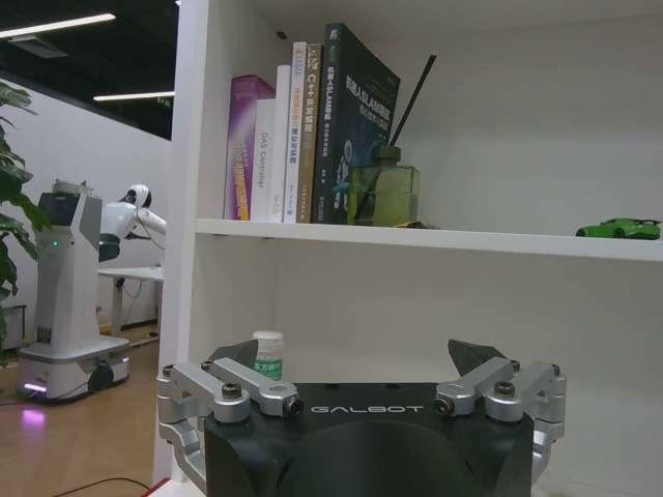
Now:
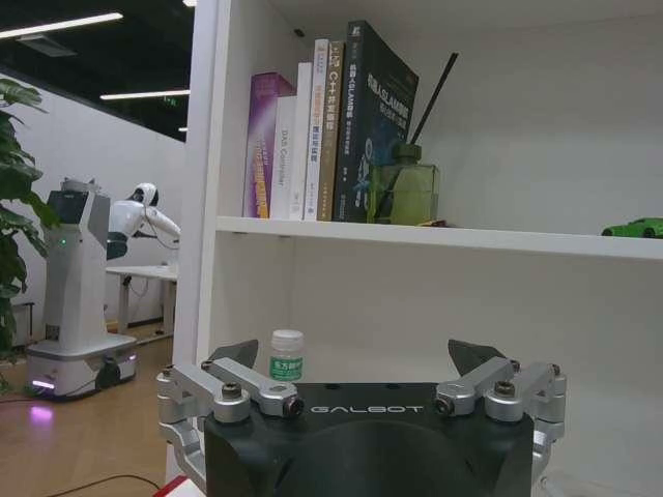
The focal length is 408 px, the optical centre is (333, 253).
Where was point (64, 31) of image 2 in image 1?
[56, 32]
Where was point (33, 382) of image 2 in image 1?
[25, 385]
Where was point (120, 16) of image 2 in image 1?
[112, 16]
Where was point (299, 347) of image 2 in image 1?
[280, 348]
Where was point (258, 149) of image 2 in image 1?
[238, 151]
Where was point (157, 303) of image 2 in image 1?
[152, 305]
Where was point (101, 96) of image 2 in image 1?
[94, 98]
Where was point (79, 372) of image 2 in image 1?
[71, 374]
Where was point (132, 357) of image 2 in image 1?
[125, 359]
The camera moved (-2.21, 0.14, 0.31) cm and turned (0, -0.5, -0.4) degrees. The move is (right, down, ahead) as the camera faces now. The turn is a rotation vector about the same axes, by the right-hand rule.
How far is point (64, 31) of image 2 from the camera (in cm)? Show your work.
Same point in image 1: (56, 32)
Lens distortion: small
Without the rotation = (56, 32) rotated by (0, 0.5, 0.4) degrees = (63, 31)
Disparity in x = 63 - 64 = -1 px, too small to triangulate
Depth by eye ≈ 579.8 cm
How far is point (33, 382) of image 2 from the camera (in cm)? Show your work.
Same point in image 1: (25, 385)
Lens distortion: small
Without the rotation = (25, 385) rotated by (0, 0.5, 0.4) degrees = (30, 382)
Disparity in x = 30 - 33 = -3 px, too small to triangulate
Depth by eye ≈ 248.6 cm
